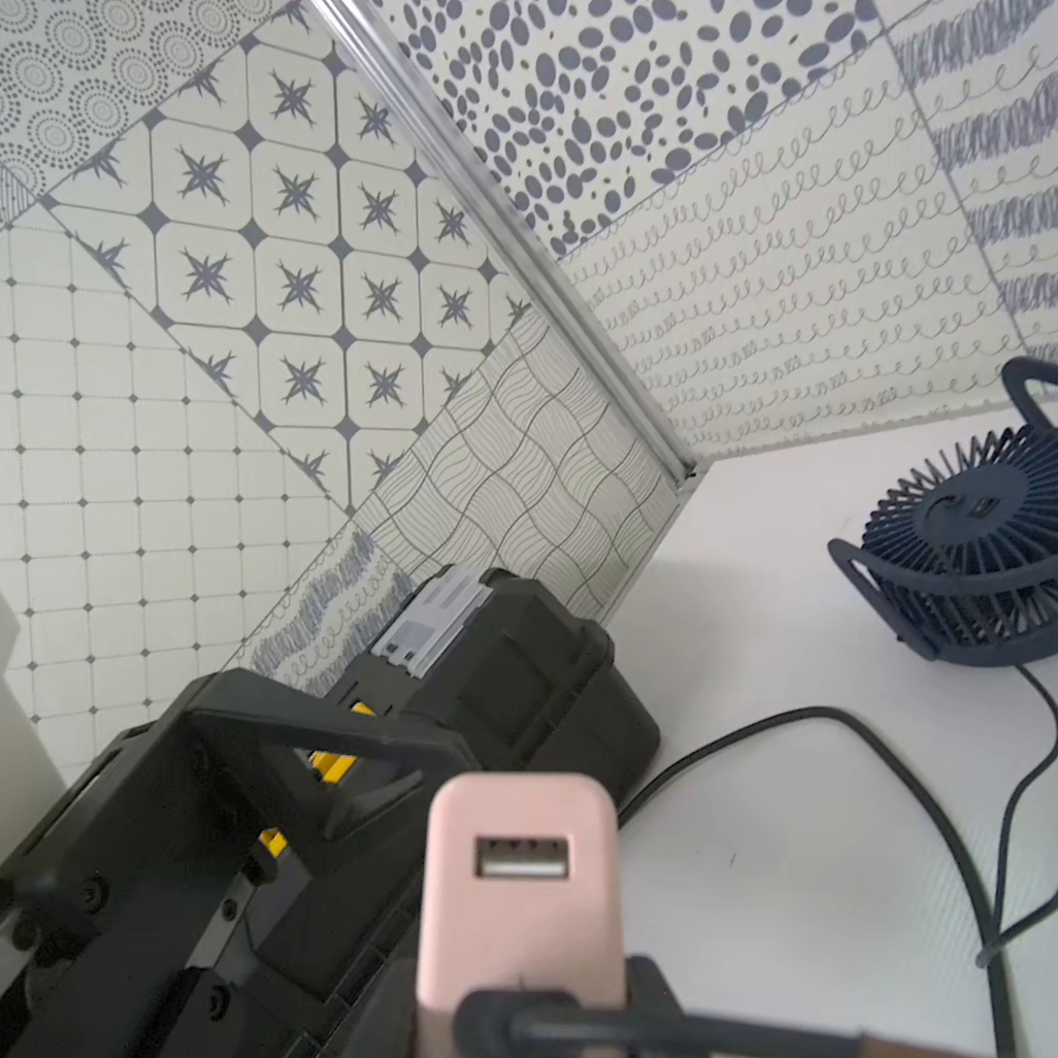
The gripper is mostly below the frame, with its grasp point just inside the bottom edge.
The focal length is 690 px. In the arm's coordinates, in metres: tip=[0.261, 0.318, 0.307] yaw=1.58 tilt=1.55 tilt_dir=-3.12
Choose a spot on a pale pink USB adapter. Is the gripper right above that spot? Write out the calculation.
Pale pink USB adapter: at (520, 917)
Going straight down, the gripper lands: below the image
Error right in the image ~ 0.017 m
Error up in the image ~ -0.009 m (measured in the arm's xy plane; from this camera angle, the point appears above the landing spot)
Image right, in the arm's axes = (cos(yaw), sin(yaw)) = (cos(1.58), sin(1.58)) = (-0.009, 1.000)
Image up, in the arm's axes = (-sin(yaw), cos(yaw)) = (-1.000, -0.009)
Move = error right * image right + error up * image up = 0.017 * (-0.009, 1.000) + (-0.009) * (-1.000, -0.009) = (0.009, 0.017) m
Goal = tip + move = (0.261, 0.318) + (0.009, 0.017) = (0.270, 0.335) m
Length of the move = sqrt(0.009**2 + 0.017**2) = 0.019 m
Lined up (within 0.02 m)? 0.019 < 0.02, so yes
